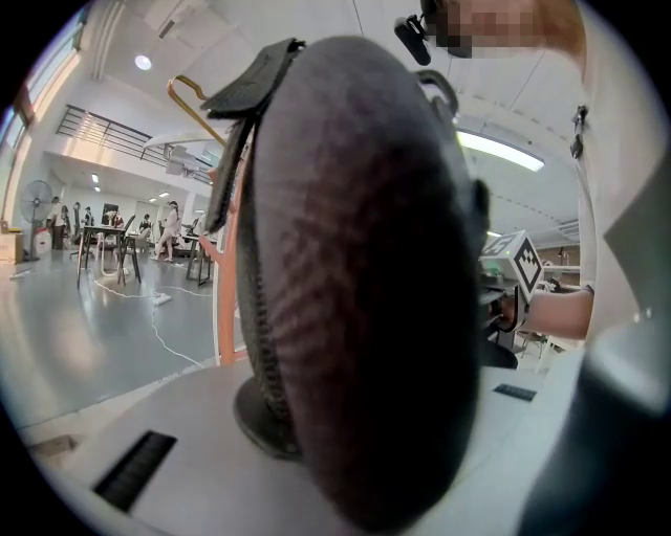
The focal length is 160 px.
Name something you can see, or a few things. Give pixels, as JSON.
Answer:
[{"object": "dark fabric", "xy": [356, 293]}]

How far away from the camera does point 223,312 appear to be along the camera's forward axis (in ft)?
0.915

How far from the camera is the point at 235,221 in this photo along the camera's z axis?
271mm
